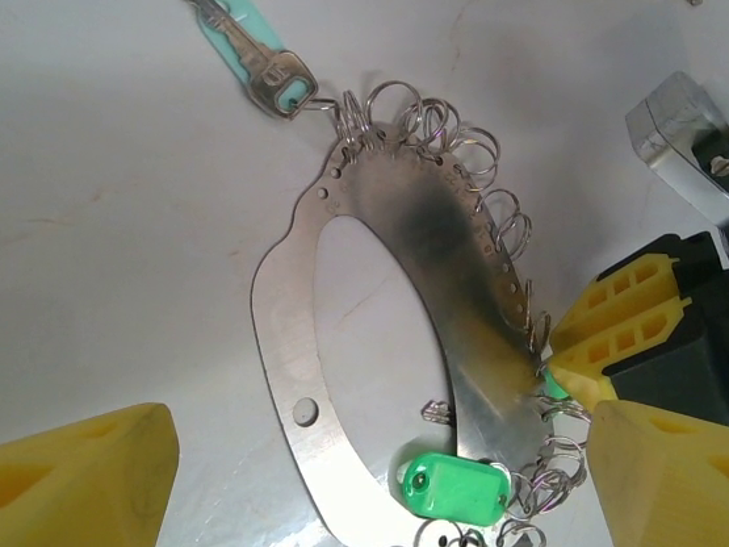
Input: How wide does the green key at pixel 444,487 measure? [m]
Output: My estimate is 0.022m.
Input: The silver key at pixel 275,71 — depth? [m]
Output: 0.181m or so.
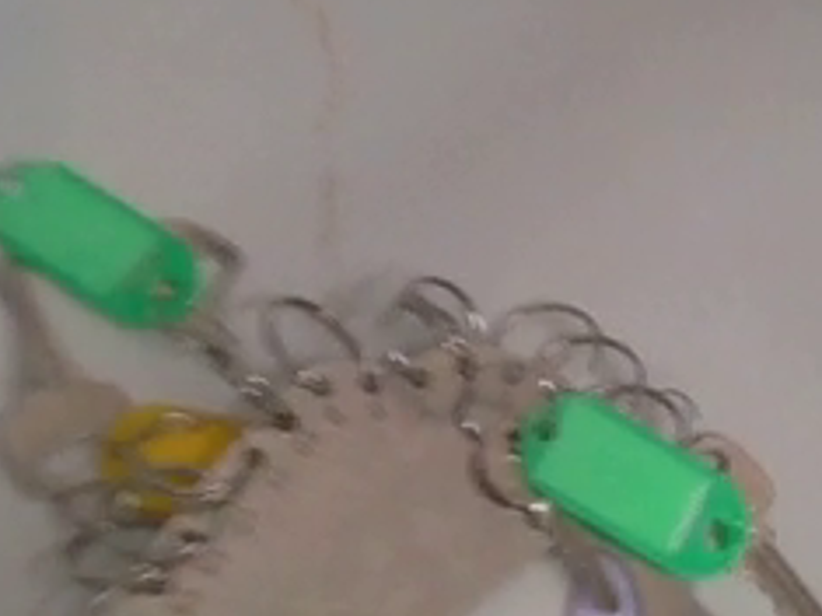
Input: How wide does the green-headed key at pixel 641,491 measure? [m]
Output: My estimate is 0.022m.
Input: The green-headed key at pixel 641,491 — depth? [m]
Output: 0.263m or so.
